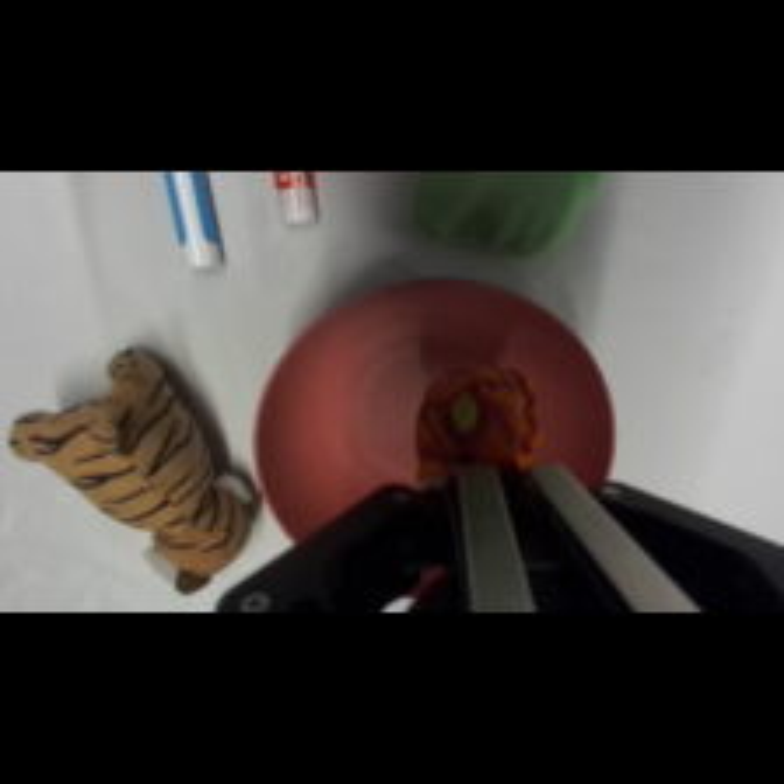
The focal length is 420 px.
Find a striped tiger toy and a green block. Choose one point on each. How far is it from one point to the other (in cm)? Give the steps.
Striped tiger toy: pixel (134, 453), depth ≈ 19.9 cm
Green block: pixel (509, 215), depth ≈ 19.2 cm
Gap across the image ≈ 20.6 cm
Depth gap = 19.9 - 19.2 = 0.7 cm
Distance = √(gap across the image² + depth gap²) = √(20.6² + 0.7²) = 20.6 cm
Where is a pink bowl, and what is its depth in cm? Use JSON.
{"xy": [337, 421], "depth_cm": 24.8}
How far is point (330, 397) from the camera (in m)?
0.237
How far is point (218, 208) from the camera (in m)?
0.219
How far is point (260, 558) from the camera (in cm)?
29.9
